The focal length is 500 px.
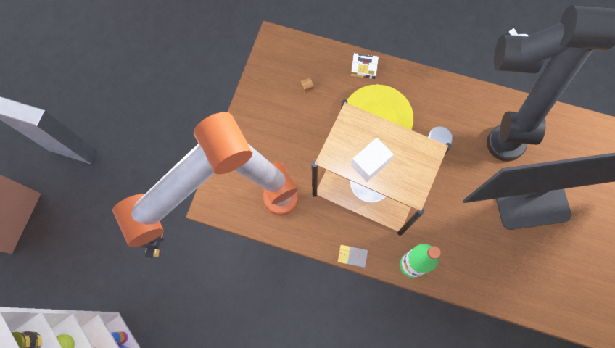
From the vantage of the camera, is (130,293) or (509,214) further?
(130,293)

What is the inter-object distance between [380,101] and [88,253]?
1.650 metres

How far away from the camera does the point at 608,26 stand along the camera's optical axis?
111.0cm

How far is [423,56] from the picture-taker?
272.3cm

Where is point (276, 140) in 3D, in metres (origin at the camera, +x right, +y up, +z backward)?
(-0.102, 0.112, -1.659)

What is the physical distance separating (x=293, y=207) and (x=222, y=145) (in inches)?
25.72

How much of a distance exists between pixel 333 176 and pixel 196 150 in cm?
70.0

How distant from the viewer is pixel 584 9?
3.680 ft

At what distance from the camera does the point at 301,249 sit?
1.555 metres

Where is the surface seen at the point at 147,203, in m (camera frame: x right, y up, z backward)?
(-0.343, -0.063, -1.071)

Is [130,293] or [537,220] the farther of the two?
[130,293]

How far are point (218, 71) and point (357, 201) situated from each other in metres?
1.450

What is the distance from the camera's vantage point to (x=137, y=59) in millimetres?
2743

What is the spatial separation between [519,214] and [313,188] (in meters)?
0.655

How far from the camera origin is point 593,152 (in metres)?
1.631

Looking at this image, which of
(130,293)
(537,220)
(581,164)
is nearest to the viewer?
(581,164)

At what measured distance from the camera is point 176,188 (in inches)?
40.36

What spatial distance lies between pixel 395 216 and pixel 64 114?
6.436 ft

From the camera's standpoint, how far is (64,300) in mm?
2384

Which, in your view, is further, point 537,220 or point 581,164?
point 537,220

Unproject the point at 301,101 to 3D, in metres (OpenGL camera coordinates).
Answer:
(-0.021, 0.248, -1.698)

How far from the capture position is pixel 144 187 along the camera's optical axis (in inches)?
99.87

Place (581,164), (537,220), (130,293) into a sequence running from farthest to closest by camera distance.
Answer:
(130,293) > (537,220) > (581,164)
